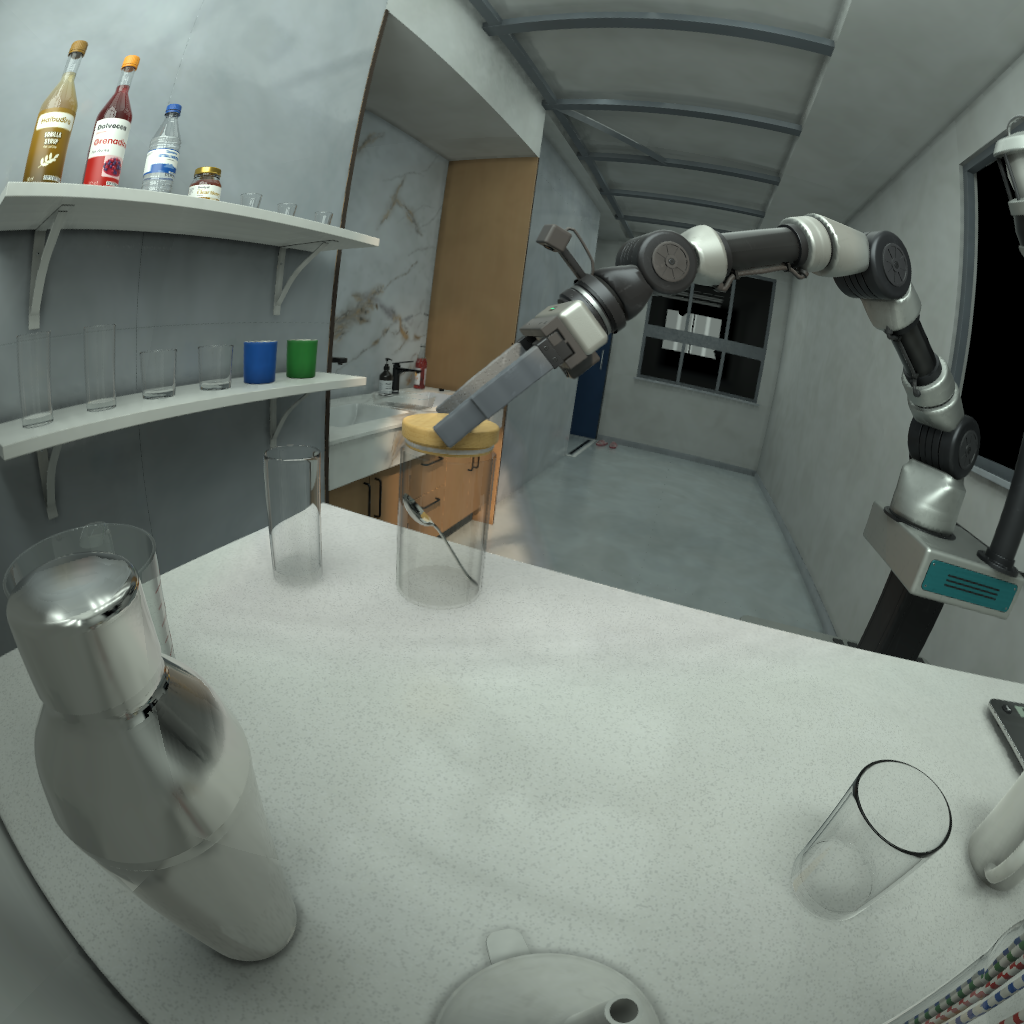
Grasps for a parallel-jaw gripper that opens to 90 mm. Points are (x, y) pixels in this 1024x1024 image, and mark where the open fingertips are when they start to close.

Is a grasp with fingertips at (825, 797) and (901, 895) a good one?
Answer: Yes

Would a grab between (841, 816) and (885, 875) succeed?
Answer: No

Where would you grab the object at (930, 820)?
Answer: [[836, 791], [922, 875]]

